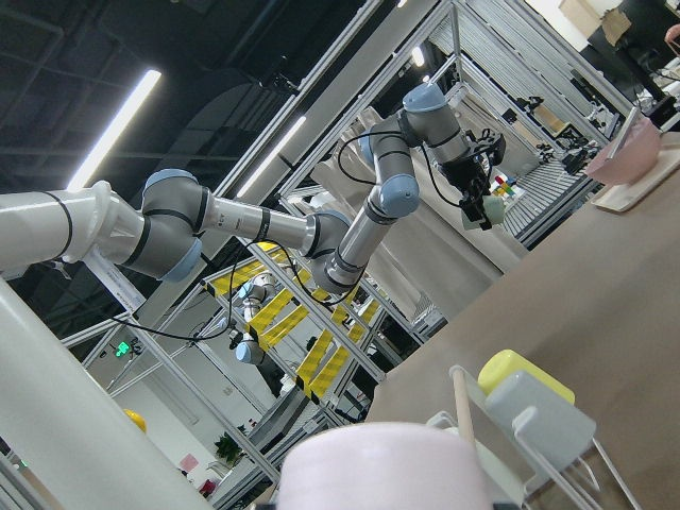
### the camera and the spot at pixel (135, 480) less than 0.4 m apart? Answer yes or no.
No

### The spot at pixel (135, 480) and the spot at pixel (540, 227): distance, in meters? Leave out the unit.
1.901

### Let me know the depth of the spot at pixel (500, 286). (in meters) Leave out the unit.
1.541

